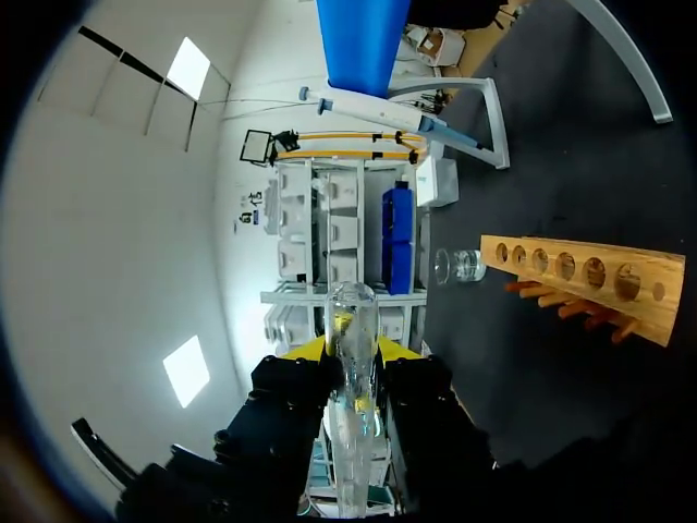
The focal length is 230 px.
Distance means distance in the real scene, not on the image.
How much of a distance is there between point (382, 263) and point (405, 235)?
64.0 cm

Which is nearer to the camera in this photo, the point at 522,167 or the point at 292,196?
the point at 522,167

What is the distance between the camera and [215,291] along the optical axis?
2373 mm

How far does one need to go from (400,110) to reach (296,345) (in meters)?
2.106

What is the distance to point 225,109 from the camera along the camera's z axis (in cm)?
215.9

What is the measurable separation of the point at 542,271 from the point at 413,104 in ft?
8.576

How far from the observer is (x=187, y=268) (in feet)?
6.136

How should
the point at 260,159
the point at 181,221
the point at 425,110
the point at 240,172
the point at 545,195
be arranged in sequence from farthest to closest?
the point at 240,172 → the point at 425,110 → the point at 181,221 → the point at 260,159 → the point at 545,195

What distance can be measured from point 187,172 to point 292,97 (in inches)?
56.71

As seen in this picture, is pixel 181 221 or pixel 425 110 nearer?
pixel 181 221

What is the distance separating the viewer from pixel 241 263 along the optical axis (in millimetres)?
2395

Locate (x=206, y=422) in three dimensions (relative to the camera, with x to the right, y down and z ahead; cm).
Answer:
(-168.9, 193.0, 169.1)

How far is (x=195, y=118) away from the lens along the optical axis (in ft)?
5.445

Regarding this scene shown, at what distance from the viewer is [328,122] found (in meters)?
2.191

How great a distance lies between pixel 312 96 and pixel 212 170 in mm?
2669

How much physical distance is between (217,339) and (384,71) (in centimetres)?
298.9

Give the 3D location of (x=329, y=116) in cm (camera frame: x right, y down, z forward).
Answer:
(-26.0, -151.1, 218.1)

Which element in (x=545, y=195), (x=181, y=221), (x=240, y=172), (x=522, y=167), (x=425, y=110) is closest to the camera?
(x=545, y=195)

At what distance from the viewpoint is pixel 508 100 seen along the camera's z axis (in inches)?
9.18

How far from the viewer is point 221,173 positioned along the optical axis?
226.8 cm

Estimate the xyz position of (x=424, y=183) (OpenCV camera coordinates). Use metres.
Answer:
(0.173, -0.173, 0.524)

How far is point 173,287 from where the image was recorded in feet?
5.378

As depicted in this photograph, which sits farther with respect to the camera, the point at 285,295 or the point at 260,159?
the point at 285,295
